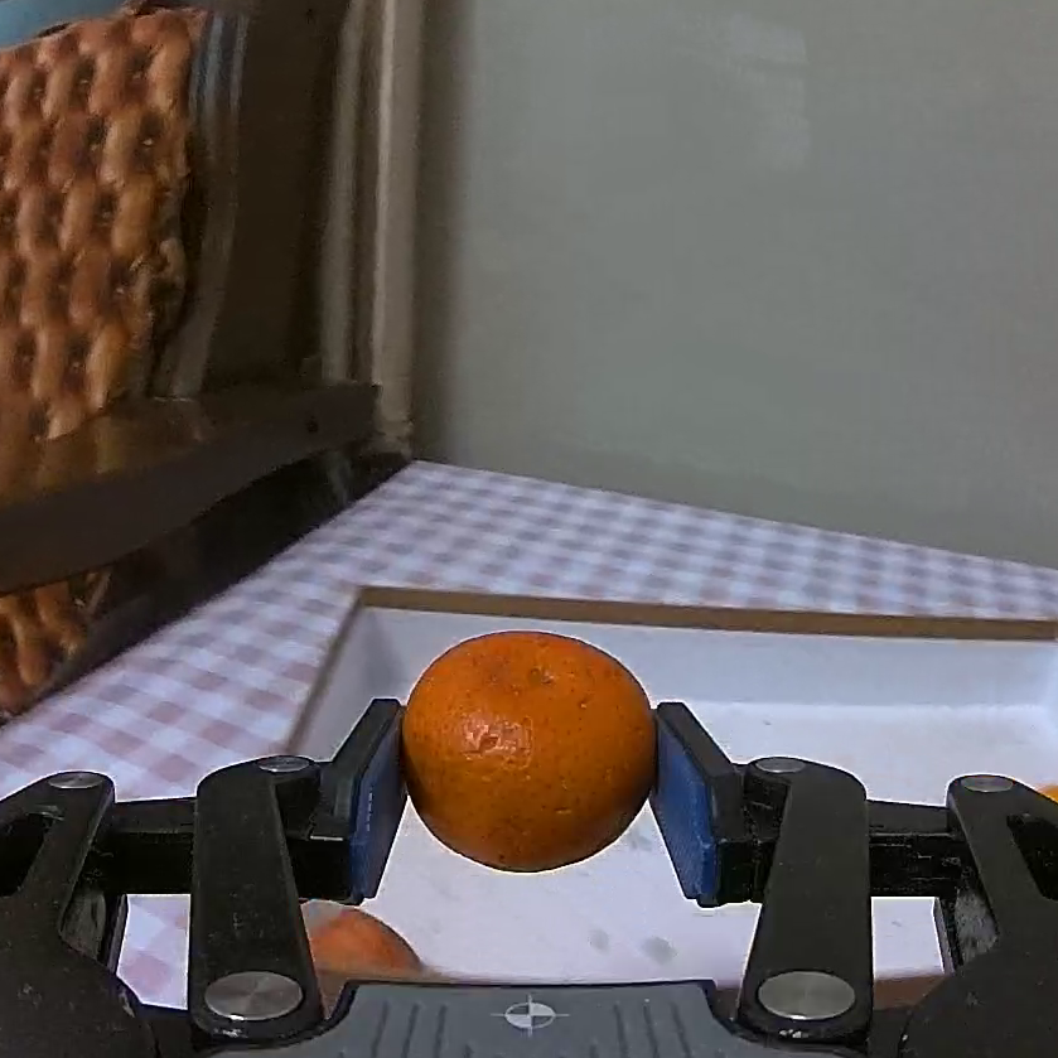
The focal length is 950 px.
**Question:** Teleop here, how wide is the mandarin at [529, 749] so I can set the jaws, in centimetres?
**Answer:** approximately 3.7 cm

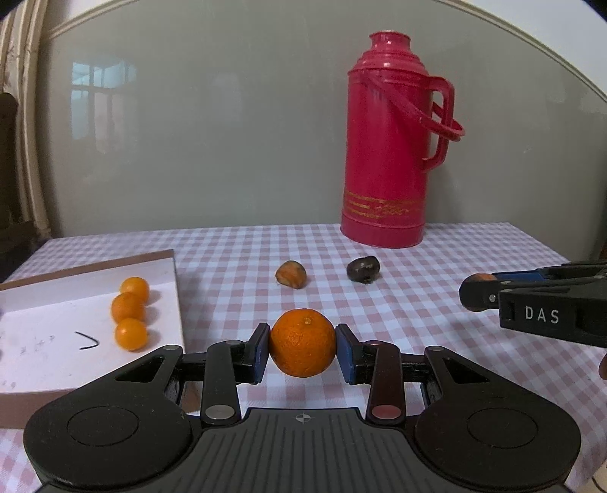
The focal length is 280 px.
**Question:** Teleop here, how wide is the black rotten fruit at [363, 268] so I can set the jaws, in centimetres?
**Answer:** approximately 4.3 cm

